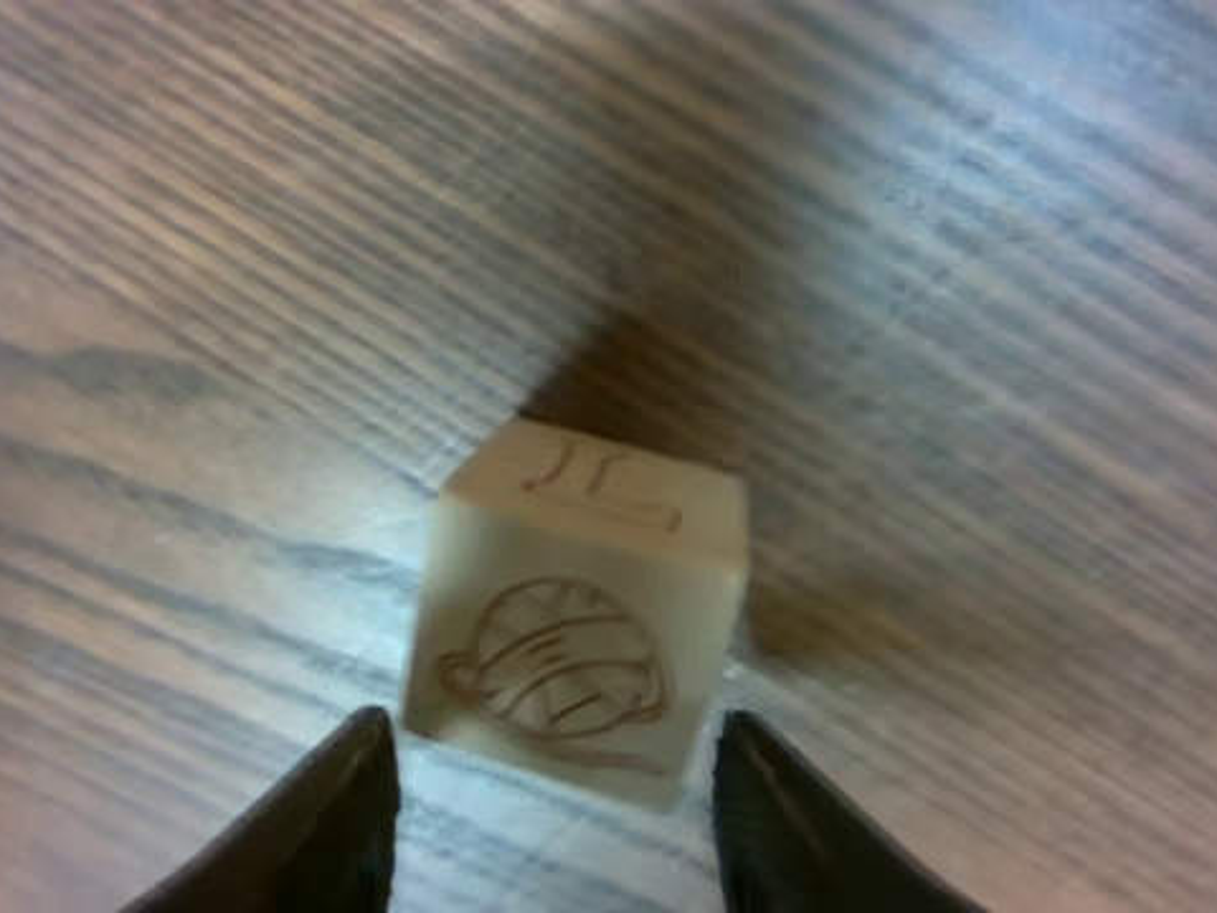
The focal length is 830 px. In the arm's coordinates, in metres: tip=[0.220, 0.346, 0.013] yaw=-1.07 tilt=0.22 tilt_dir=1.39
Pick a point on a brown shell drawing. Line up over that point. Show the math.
Brown shell drawing: pixel (556, 670)
Where the gripper would land: (579, 660)
Offset right in the picture ≈ 0.001 m
Offset up in the picture ≈ 0.015 m
Picture right, in the arm's axes = (cos(yaw), sin(yaw)) = (cos(-1.07), sin(-1.07)) = (0.480, -0.877)
Picture up, in the arm's axes = (-sin(yaw), cos(yaw)) = (0.877, 0.480)
Move = offset right * picture right + offset up * picture up = 0.001 * (0.480, -0.877) + 0.015 * (0.877, 0.480) = (0.014, 0.006) m
Target = tip + move = (0.220, 0.346) + (0.014, 0.006) = (0.234, 0.352) m
Distance to move = sqrt(0.014^2 + 0.006^2) = 0.015 m
Already lined up (within 0.02 m)? 0.015 < 0.02, so yes
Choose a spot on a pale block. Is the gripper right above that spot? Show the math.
Pale block: pixel (586, 566)
Where the gripper would land: (579, 660)
Offset right in the picture ≈ 0.005 m
Offset up in the picture ≈ 0.027 m
Picture right, in the arm's axes = (cos(yaw), sin(yaw)) = (cos(-1.07), sin(-1.07)) = (0.480, -0.877)
Picture up, in the arm's axes = (-sin(yaw), cos(yaw)) = (0.877, 0.480)
Move = offset right * picture right + offset up * picture up = 0.005 * (0.480, -0.877) + 0.027 * (0.877, 0.480) = (0.026, 0.009) m
Target = tip + move = (0.220, 0.346) + (0.026, 0.009) = (0.246, 0.355) m
Distance to move = sqrt(0.026^2 + 0.009^2) = 0.028 m
Lined up (within 0.02 m)? 0.028 >= 0.02, so no
